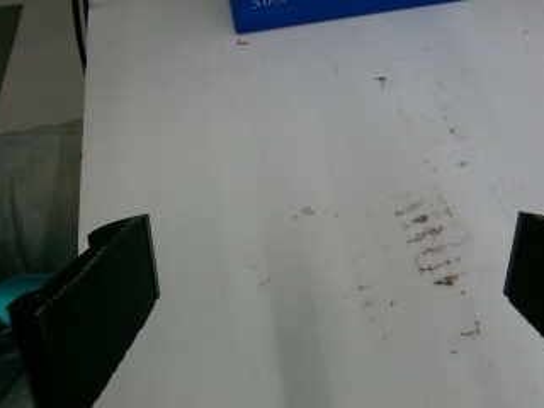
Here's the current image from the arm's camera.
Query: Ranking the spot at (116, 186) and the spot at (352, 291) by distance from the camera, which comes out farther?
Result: The spot at (116, 186).
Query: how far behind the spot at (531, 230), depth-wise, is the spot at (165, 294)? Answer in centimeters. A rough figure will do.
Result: About 16 centimeters.
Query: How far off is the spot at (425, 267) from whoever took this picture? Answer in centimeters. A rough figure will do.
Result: About 24 centimeters.
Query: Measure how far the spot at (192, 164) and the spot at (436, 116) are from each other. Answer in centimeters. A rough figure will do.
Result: About 20 centimeters.
